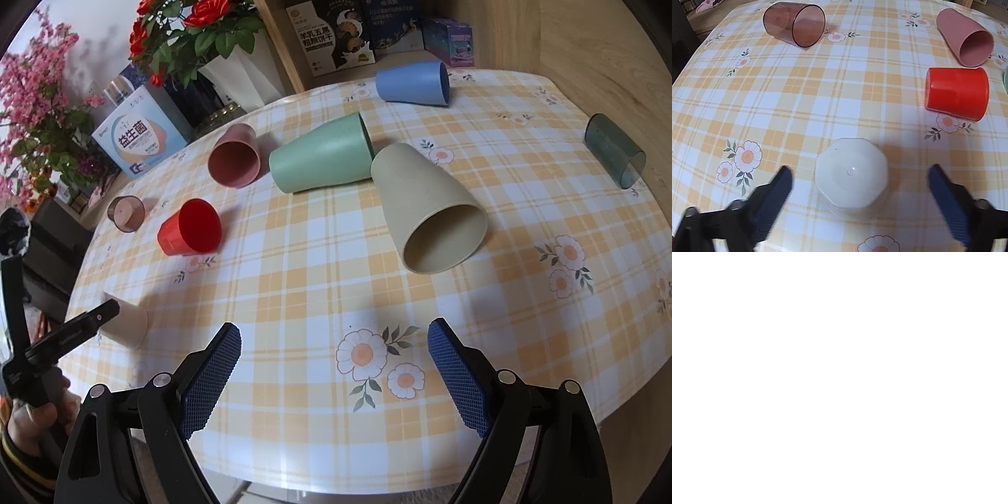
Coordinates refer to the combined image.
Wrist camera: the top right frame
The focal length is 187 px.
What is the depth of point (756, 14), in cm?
36.5
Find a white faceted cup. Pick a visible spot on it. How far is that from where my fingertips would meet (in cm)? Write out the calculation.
Where the fingertips would meet: pixel (859, 163), depth ~ 13.1 cm
White faceted cup: pixel (851, 175), depth ~ 11.4 cm
Ahead = object depth - fingertip depth = 11.4 - 13.1 = -1.7 cm
Right of the fingertips ~ -0.4 cm
Down from the fingertips ~ 0.4 cm
Total distance = sqrt(ahead**2 + right**2 + down**2) = sqrt((-1.7)**2 + (-0.4)**2 + 0.4**2) = 1.8 cm
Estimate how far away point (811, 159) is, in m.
0.185
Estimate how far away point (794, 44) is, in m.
0.259
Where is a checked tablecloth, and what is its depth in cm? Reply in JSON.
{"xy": [800, 101], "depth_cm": 22.3}
